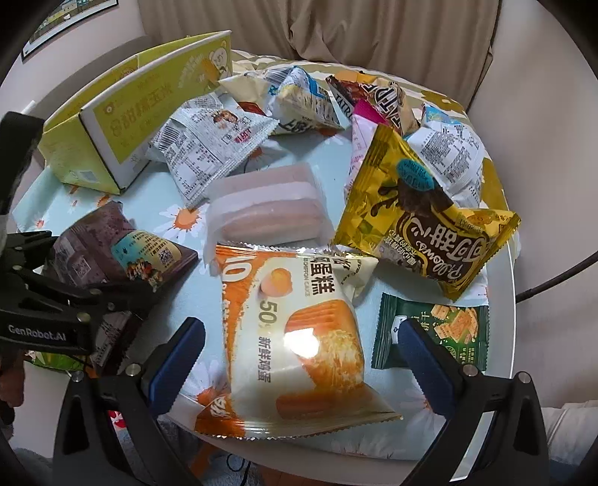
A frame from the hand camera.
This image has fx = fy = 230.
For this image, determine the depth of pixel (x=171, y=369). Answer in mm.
69 millimetres.
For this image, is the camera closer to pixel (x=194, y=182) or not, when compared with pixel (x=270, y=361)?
No.
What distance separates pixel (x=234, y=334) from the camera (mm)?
98 millimetres.
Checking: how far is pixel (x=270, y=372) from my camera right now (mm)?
87 millimetres.
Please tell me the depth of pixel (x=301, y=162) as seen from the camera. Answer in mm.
228 millimetres.
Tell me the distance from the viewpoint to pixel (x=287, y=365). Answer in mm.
89 millimetres.
